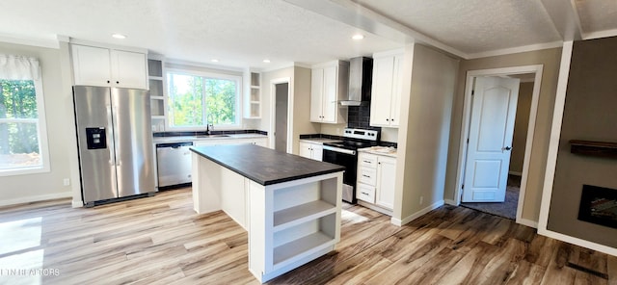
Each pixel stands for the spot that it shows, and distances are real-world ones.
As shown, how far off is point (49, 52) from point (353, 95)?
4401mm

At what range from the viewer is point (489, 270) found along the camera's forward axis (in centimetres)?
246

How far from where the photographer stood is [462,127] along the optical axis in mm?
3973

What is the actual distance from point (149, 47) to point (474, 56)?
4.64 m

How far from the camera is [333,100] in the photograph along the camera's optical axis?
15.3 feet

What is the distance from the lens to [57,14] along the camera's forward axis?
8.49ft

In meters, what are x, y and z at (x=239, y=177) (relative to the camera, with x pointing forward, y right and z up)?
(3.12, -0.80, -0.41)

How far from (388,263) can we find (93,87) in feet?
13.6

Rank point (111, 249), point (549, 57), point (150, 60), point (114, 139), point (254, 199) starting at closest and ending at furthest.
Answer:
point (254, 199), point (111, 249), point (549, 57), point (114, 139), point (150, 60)

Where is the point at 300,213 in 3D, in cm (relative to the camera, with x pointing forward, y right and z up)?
(241, -7, -64)

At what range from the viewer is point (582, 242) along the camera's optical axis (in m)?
2.90

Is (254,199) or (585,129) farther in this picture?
(585,129)

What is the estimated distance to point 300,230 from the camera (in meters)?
2.61

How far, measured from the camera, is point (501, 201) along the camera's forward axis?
4.33m

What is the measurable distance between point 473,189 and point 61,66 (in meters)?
6.14

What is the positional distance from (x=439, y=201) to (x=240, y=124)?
13.4ft

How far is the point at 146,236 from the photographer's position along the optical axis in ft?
9.53

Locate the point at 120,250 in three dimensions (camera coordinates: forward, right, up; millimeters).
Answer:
(2615, -1838, -1058)

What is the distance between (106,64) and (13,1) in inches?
58.2

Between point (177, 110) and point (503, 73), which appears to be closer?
point (503, 73)

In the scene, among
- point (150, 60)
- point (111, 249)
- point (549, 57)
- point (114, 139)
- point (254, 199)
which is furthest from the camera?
point (150, 60)

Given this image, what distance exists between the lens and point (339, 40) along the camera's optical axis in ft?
10.8

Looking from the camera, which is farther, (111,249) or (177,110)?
(177,110)
